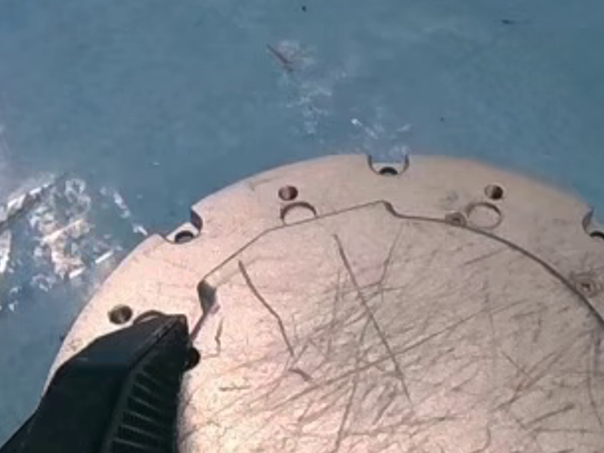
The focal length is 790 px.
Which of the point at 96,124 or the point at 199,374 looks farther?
the point at 96,124

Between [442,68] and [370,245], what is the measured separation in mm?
106

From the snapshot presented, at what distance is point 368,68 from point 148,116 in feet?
0.186

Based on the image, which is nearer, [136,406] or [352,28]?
[136,406]

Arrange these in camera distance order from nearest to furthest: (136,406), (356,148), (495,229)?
(136,406) → (495,229) → (356,148)

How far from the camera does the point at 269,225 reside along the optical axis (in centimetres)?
11.6

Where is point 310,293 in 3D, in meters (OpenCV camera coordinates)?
(0.001, 0.009, 0.103)

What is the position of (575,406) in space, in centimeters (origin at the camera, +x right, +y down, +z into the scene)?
(3.1, 2.1, 8.9)

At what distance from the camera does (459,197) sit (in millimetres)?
117

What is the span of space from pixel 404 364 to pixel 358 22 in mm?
137

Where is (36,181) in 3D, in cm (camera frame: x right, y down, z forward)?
(-6.2, -1.0, 18.3)

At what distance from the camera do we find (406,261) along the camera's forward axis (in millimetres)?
104

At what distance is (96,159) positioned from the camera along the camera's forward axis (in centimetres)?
18.7

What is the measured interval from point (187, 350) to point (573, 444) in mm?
48

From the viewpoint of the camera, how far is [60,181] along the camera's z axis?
7.21 inches

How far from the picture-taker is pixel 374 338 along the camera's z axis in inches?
3.82

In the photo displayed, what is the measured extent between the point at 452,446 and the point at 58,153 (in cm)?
13.3

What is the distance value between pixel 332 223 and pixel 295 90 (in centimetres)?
9.4

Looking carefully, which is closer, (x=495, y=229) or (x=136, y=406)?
(x=136, y=406)

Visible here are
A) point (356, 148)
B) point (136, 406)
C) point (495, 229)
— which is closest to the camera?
point (136, 406)

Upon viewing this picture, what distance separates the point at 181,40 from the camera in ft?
0.693

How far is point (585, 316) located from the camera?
97mm

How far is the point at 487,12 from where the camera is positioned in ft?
0.695
